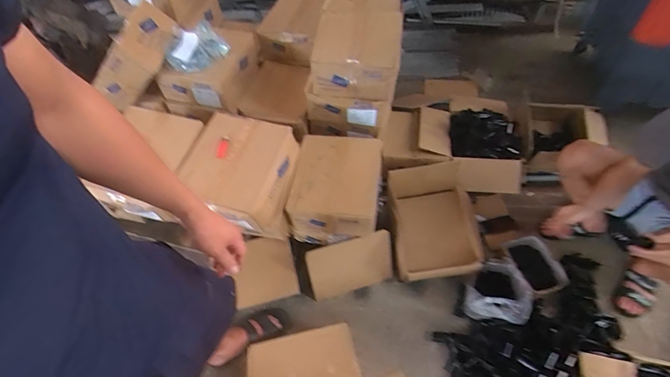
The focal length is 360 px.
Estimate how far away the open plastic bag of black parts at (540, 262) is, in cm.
139.1
